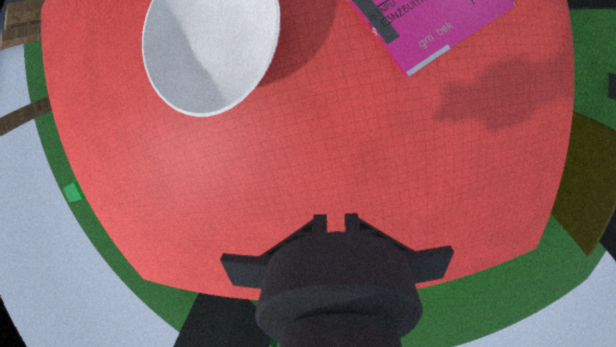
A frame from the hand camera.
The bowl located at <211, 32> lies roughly 212 mm from the fingertips.
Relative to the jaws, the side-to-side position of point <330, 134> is 3 mm to the left.
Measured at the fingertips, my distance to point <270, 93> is 140 mm.
